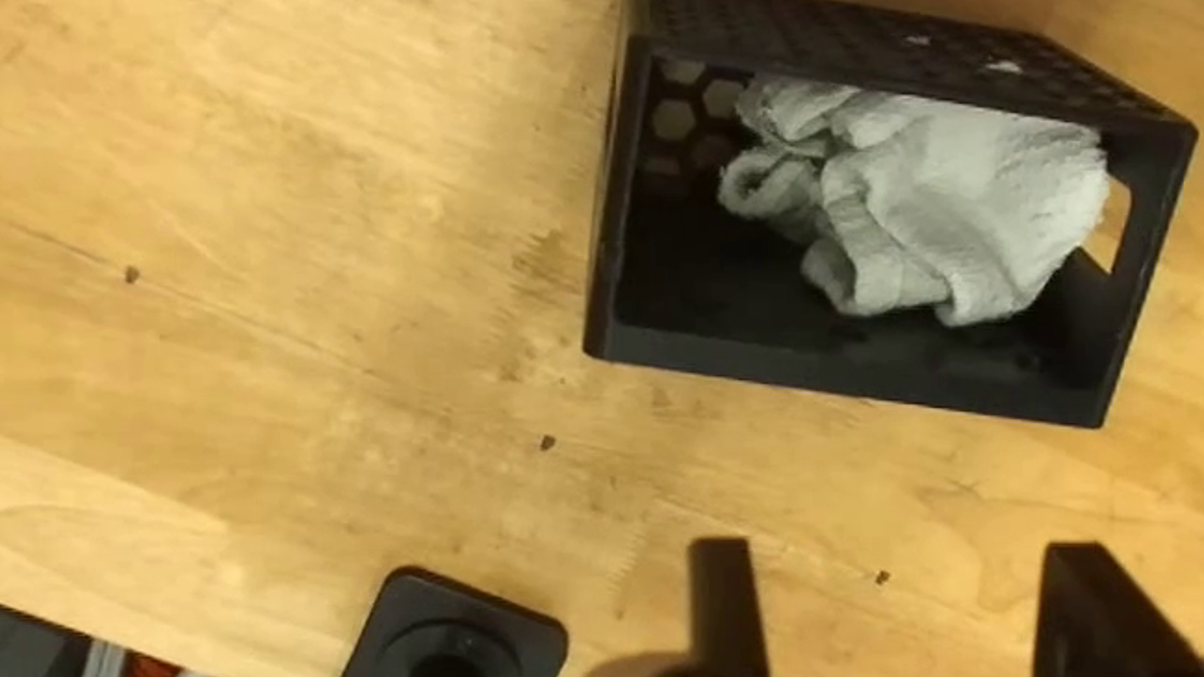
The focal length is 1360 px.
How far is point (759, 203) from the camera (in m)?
0.411
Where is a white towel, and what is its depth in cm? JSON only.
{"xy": [948, 201], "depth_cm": 36.4}
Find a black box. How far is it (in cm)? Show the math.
Location: (870, 371)
Endpoints: (605, 161), (1158, 255)
Apparent size = √((1158 − 605)² + (255 − 161)²) = 561 px
Physical size ≈ 13.6 cm
Depth = focal length × physical size ÷ apparent size = 1360 × 13.6 ÷ 561 = 33.0 cm
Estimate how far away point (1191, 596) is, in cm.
53.0
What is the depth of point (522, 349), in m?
0.477
